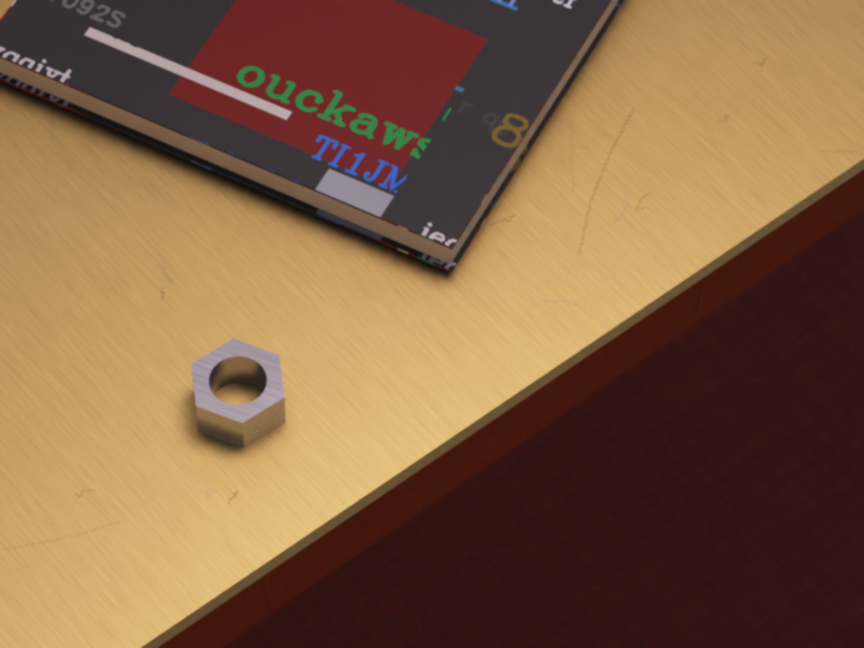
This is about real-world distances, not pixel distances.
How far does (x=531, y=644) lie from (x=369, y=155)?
68.0 cm

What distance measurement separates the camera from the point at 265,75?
3.764 ft

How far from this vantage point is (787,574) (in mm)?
1799

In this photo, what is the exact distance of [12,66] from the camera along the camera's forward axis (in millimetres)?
1156

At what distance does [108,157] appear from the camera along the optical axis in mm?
1148

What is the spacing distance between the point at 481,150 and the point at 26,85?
14.4 centimetres

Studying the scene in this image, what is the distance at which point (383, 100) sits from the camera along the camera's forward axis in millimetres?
1142

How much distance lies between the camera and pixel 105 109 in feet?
3.769

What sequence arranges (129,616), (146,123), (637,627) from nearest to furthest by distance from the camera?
(129,616)
(146,123)
(637,627)

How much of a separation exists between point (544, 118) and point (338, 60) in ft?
0.215

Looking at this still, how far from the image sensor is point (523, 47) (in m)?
1.155

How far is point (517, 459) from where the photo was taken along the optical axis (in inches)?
72.24

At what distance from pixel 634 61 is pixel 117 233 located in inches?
6.76

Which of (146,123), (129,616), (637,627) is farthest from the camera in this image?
(637,627)

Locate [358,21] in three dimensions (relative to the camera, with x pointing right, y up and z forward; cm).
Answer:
(-2.3, 9.3, 116.0)

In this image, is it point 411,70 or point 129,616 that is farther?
point 411,70

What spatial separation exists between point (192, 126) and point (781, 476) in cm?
74.8

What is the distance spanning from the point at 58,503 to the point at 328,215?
126mm

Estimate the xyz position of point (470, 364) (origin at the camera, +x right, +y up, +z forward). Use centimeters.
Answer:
(1.1, -1.2, 110.6)

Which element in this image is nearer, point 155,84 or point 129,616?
point 129,616

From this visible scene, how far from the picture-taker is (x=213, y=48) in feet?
3.784

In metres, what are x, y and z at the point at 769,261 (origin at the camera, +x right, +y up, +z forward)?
(0.103, 0.019, 1.151)

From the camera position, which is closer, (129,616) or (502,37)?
(129,616)
